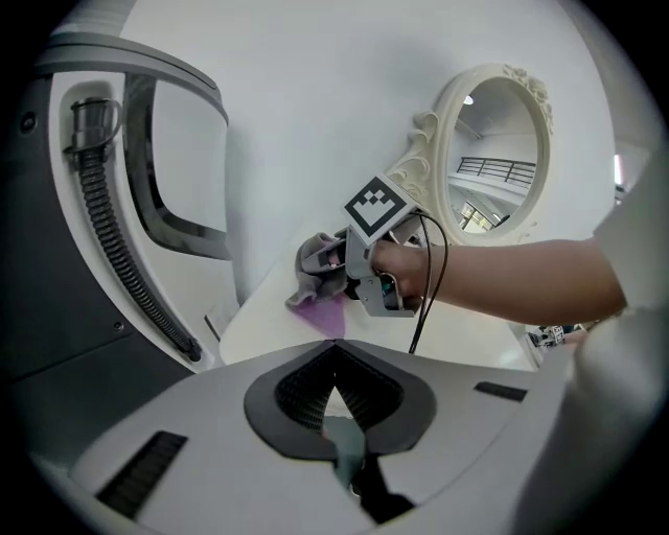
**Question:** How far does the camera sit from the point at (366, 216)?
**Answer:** 0.164 m

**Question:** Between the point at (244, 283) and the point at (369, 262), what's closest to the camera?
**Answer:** the point at (369, 262)

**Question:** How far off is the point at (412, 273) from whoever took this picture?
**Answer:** 0.178 m

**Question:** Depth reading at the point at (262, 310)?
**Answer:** 0.193 m

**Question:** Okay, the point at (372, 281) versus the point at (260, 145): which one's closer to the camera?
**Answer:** the point at (372, 281)

